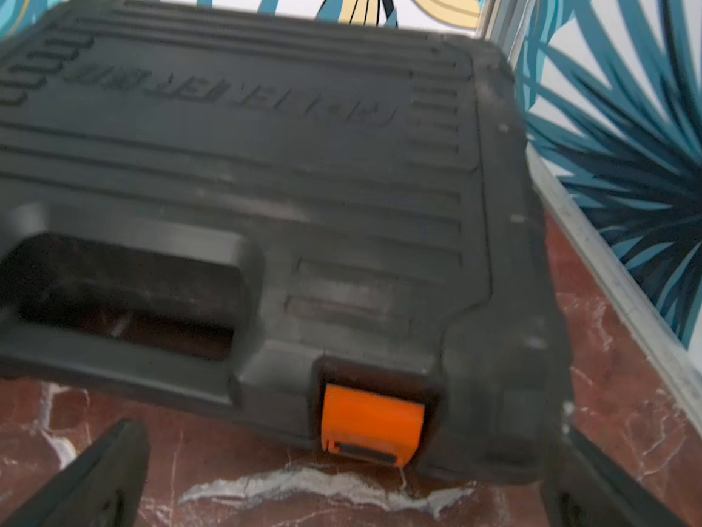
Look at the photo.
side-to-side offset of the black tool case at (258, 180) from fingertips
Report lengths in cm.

4.2 left

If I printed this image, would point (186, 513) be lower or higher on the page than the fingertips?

lower

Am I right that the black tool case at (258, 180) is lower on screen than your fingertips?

no

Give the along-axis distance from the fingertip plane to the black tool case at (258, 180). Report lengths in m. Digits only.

0.124

